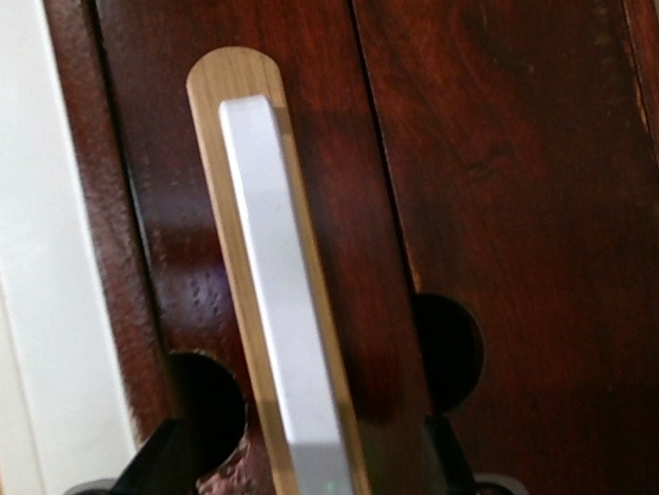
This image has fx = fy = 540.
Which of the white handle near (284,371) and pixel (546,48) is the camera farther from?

pixel (546,48)

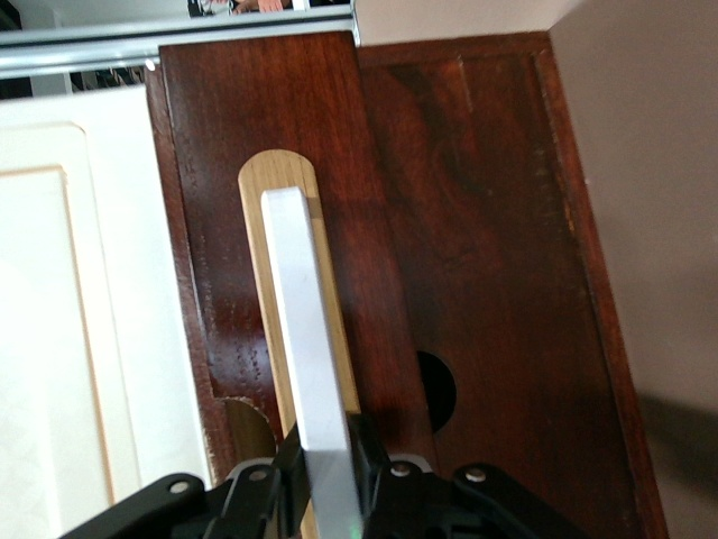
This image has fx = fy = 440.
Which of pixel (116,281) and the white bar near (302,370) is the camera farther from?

pixel (116,281)

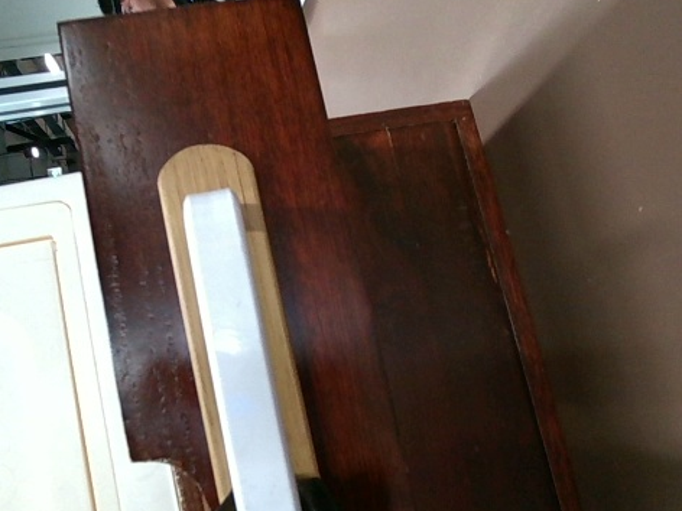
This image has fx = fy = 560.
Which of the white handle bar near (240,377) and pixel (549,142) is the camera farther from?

pixel (549,142)

